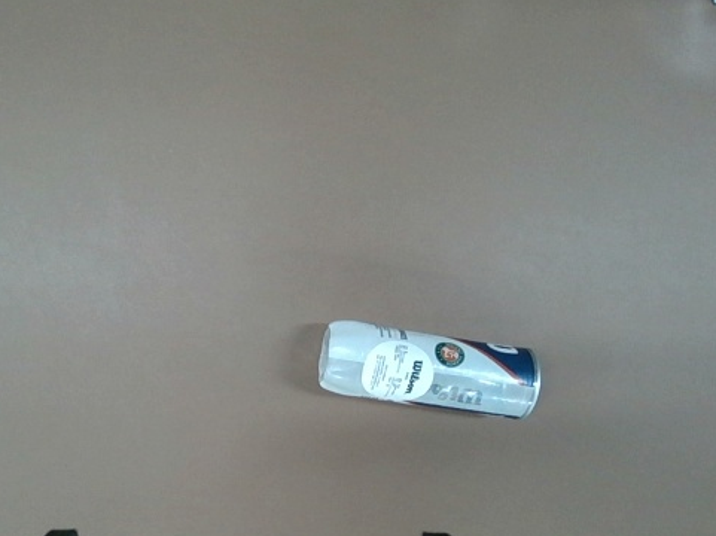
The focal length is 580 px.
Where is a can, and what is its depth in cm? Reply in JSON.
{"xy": [372, 361], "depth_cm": 54.9}
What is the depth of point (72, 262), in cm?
60.4
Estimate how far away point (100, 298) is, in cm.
60.8
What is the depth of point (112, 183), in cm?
60.0
